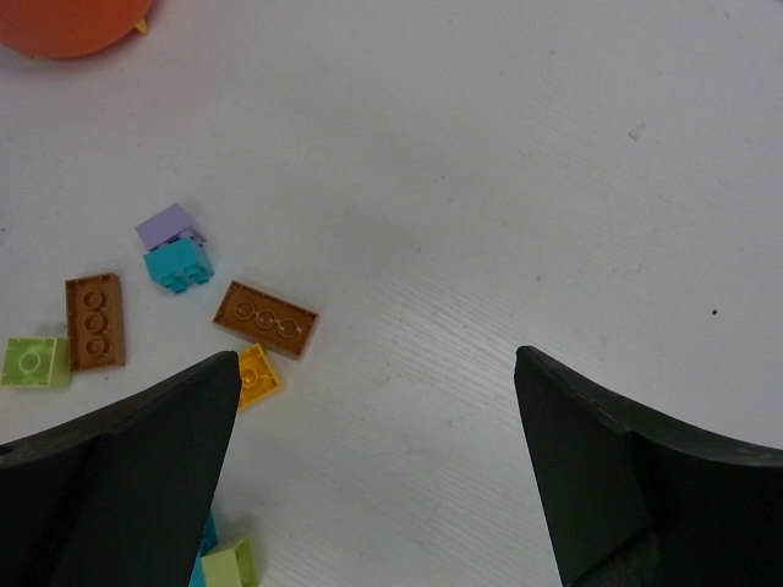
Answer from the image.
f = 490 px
**Question:** If the image were spun half a turn in its own plane, would the purple brick near (173,225) lie to the left or right of the lime green brick near (37,361)?
1) right
2) left
**Answer:** 2)

**Question:** If the arm must grab whichever item is horizontally nearer the left edge of the image, which does it take, the lime green brick near (37,361) or the purple brick near (173,225)?
1) the lime green brick
2) the purple brick
**Answer:** 1)

